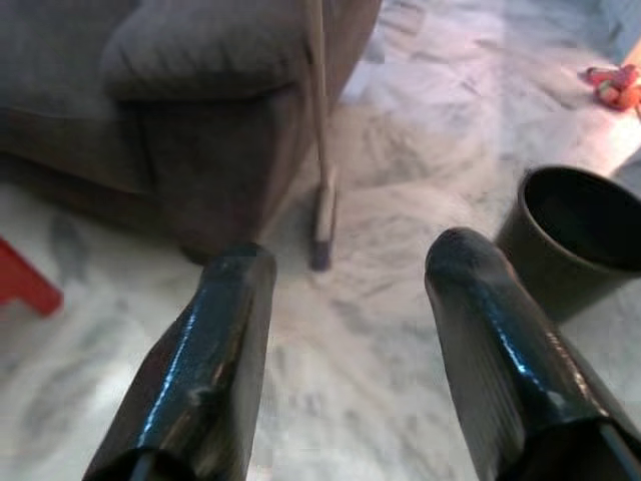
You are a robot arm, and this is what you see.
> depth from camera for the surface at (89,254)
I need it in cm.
90.3 centimetres
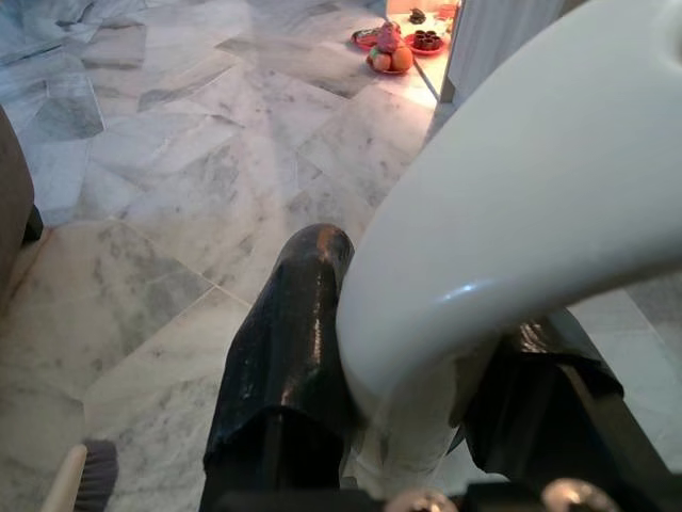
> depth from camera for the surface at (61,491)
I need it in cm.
60.8 centimetres
